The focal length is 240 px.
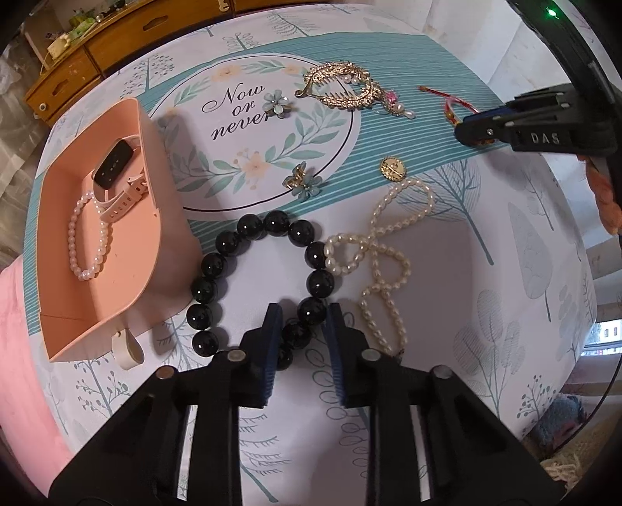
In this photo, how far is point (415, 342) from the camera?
0.124m

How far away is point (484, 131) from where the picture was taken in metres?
0.133

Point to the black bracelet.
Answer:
[256, 233]

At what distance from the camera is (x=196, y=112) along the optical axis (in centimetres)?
17.5

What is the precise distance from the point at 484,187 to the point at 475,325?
0.113 metres

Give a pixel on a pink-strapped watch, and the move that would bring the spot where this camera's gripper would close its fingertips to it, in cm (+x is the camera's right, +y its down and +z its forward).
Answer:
[115,171], offset (-16.2, -9.7, 1.9)

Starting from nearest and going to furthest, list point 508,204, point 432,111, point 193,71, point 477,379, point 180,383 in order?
1. point 180,383
2. point 477,379
3. point 508,204
4. point 432,111
5. point 193,71

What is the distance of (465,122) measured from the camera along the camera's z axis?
0.148 meters

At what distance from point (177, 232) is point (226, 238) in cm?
2.9

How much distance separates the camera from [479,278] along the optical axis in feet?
0.439

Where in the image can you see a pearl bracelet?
(88, 241)

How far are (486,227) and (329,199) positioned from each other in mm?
124

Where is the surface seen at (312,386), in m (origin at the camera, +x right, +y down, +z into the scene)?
(0.004, 0.080, 0.118)

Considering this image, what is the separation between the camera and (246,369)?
0.073 meters

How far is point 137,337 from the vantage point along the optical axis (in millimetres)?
123

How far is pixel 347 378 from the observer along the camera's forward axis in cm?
7.0

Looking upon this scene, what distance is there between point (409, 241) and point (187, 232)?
5.35 inches

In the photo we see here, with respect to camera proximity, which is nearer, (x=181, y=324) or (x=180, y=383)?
(x=180, y=383)

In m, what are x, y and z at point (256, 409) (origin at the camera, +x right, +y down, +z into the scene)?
(-0.028, 0.096, 0.113)

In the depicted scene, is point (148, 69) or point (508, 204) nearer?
point (508, 204)
